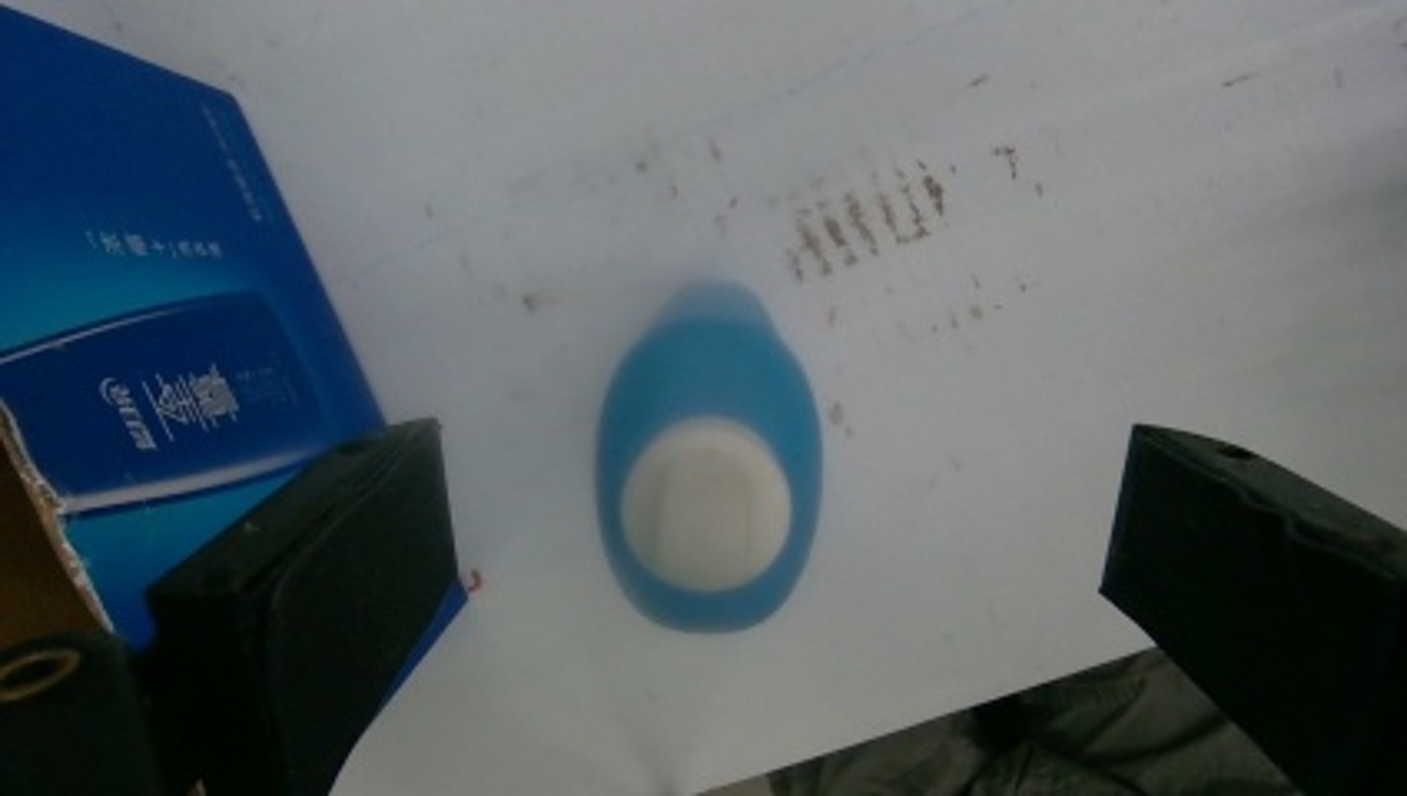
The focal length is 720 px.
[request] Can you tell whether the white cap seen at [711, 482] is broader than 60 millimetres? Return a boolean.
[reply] false
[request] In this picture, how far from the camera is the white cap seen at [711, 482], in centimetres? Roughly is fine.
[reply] 14 centimetres
